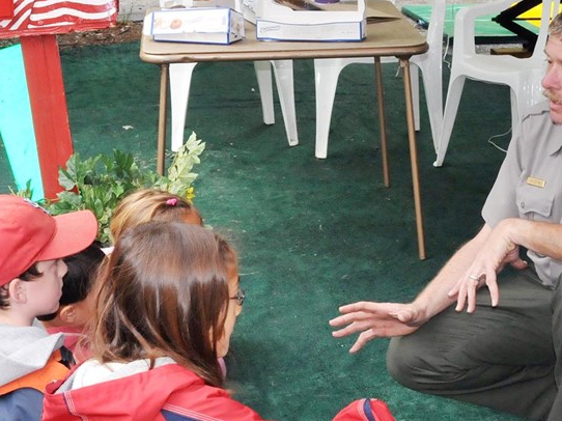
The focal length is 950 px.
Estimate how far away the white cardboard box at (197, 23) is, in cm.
320.1
